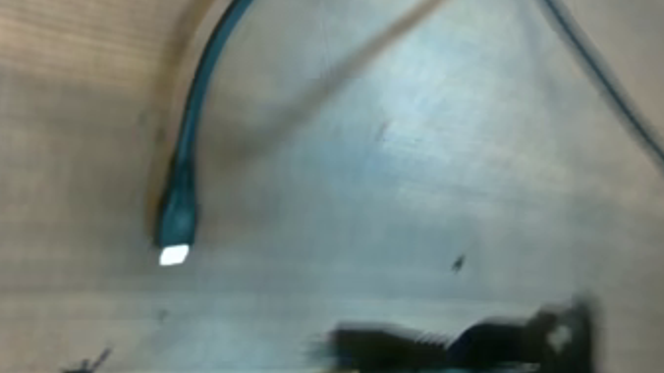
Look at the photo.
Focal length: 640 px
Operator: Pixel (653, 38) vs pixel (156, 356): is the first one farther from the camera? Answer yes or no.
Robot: yes
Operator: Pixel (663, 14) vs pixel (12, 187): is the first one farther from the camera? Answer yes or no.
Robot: yes
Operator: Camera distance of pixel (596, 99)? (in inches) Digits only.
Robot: 14.5
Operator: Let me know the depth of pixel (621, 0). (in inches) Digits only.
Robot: 13.4
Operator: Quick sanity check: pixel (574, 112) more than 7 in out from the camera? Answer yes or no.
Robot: yes
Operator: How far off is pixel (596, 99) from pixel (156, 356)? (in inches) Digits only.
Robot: 10.8
